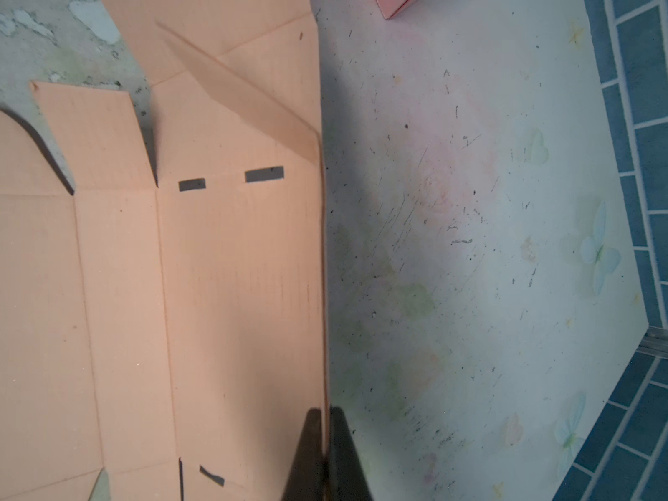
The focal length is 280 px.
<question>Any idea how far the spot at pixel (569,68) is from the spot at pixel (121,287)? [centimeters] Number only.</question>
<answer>48.1</answer>
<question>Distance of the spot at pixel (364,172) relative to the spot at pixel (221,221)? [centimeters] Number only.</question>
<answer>12.4</answer>
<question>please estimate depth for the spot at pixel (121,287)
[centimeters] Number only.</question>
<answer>14.7</answer>
